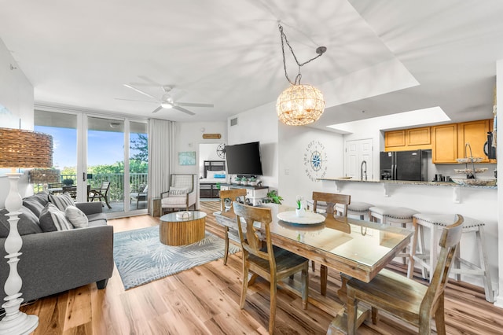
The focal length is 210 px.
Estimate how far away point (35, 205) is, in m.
2.454
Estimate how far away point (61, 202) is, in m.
3.146
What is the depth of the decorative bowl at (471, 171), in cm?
231.2
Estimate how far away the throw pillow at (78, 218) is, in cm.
234.2
